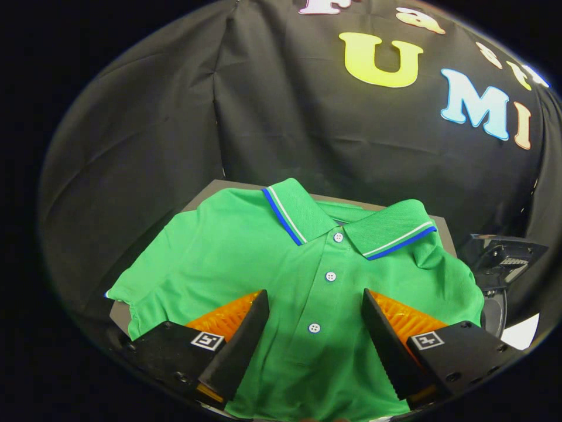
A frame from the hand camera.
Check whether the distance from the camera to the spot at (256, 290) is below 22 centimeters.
yes
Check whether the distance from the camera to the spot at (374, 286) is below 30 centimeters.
yes
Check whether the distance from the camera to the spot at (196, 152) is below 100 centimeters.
yes
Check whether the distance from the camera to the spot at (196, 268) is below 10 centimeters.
no
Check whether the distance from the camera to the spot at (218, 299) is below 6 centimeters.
no
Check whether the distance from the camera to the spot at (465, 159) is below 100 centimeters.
yes
